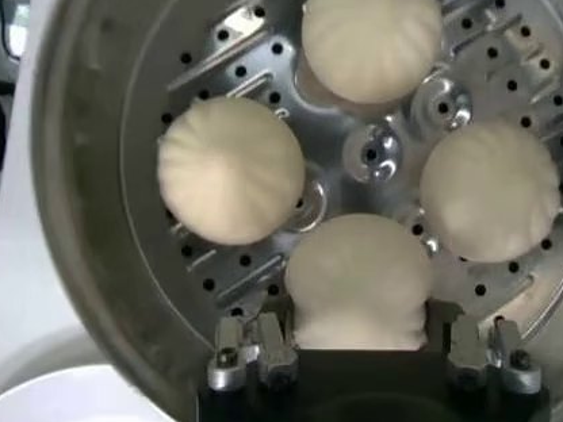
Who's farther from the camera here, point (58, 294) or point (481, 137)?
Point (58, 294).
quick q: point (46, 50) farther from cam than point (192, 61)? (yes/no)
No.
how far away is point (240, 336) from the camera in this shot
17.0 cm.
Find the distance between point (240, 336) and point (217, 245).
9.8 cm.
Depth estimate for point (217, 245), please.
26.1 cm.
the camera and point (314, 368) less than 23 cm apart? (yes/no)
Yes.
